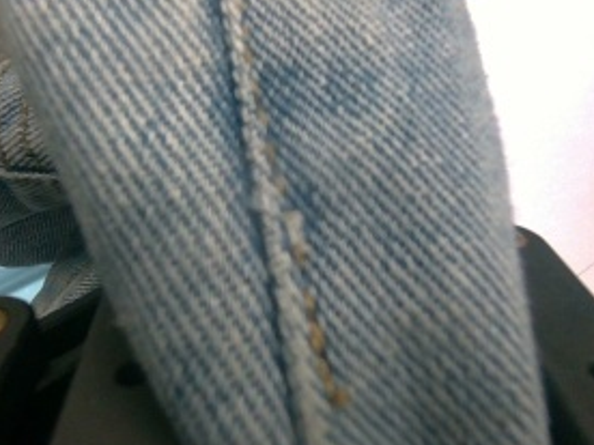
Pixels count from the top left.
<question>I want the depth gap: how far behind the spot at pixel (463, 140) is the spot at pixel (539, 175)? In m, please. A rough figure will do.</question>
<answer>Depth difference is 0.34m.</answer>
<question>I'm checking: the denim at (274, 168) further than 0.04m from the camera? Answer yes or no.</question>
<answer>yes</answer>
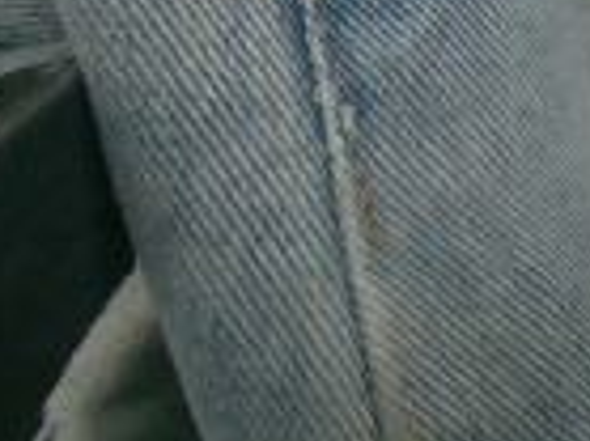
<question>I'm checking: the denim at (358, 91) further than 0.2m from the camera? Answer yes or no.</question>
<answer>no</answer>
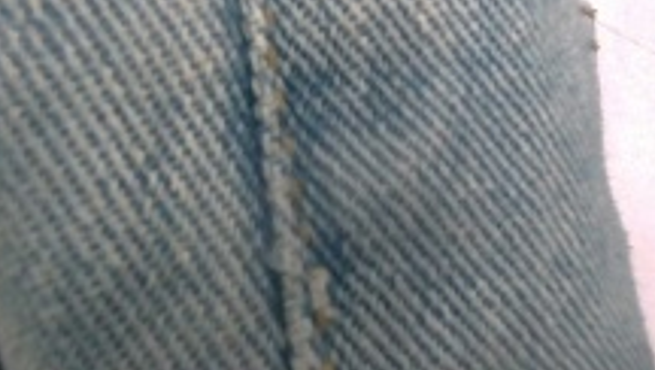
<question>I'm checking: the denim garment at (274, 204) further than 0.015m from the camera? Answer yes or no.</question>
<answer>yes</answer>
